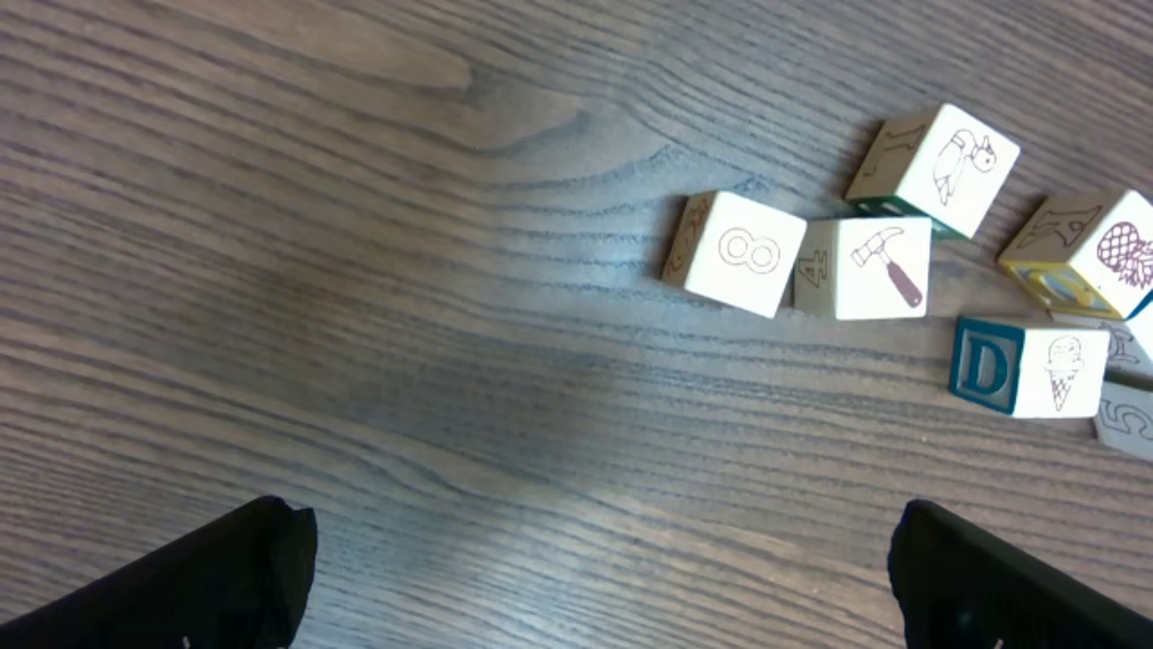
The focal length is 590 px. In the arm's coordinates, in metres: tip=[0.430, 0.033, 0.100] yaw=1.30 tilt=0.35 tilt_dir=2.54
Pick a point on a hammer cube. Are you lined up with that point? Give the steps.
Hammer cube: pixel (862, 260)
Where the gripper would land: (539, 386)
Gap right in the image ≈ 0.094 m
Gap up in the image ≈ 0.044 m
Image right, in the arm's axes = (cos(yaw), sin(yaw)) = (cos(1.30), sin(1.30)) = (0.267, 0.964)
Image up, in the arm's axes = (-sin(yaw), cos(yaw)) = (-0.964, 0.267)
Move = gap right × image right + gap up × image up = 0.094 × (0.267, 0.964) + 0.044 × (-0.964, 0.267) = (-0.017, 0.102) m
Goal = tip + move = (0.430, 0.033) + (-0.017, 0.102) = (0.413, 0.135) m
Distance to move = √((-0.017)² + 0.102²) = 0.103 m
Lined up (within 0.02 m)? 0.103 ≥ 0.02, so no
